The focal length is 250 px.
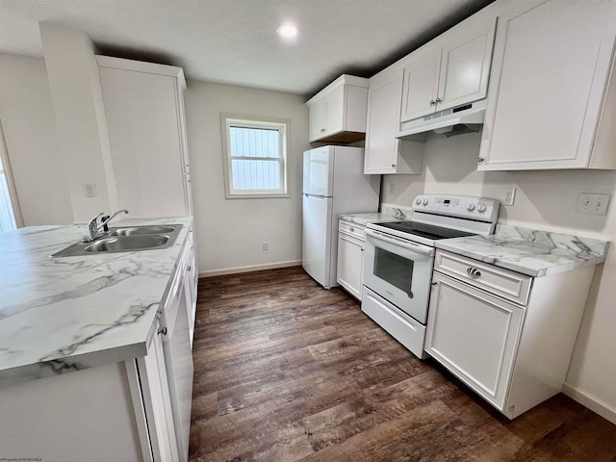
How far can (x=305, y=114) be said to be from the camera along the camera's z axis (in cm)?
347

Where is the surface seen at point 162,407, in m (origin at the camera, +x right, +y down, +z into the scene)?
(-0.44, 0.53, 0.75)

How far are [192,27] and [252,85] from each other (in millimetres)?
1182

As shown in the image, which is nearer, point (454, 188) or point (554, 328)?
point (554, 328)

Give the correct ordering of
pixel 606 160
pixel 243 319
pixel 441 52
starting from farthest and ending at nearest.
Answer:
1. pixel 243 319
2. pixel 441 52
3. pixel 606 160

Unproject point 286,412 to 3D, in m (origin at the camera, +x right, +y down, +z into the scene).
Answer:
(-0.12, 1.04, 1.44)

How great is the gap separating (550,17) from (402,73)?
1035 mm

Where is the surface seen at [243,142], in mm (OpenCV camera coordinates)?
(-855, -1176, 3359)

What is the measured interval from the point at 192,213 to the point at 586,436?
11.7 feet

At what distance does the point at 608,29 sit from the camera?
111 centimetres

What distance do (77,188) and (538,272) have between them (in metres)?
3.20

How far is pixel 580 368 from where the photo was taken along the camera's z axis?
4.96ft

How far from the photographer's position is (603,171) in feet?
4.41

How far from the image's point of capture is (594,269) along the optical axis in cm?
141

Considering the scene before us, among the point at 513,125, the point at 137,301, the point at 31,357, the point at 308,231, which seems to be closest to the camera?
the point at 31,357

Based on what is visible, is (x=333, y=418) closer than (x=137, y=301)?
No

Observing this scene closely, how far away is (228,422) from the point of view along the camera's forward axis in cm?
138

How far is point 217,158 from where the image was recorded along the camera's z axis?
3.18 meters

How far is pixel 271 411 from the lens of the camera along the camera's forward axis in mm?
1443

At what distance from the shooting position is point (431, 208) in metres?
2.23

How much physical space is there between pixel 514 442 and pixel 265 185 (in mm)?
3297

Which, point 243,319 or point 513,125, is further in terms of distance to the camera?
point 243,319

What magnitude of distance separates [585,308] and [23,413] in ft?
7.93
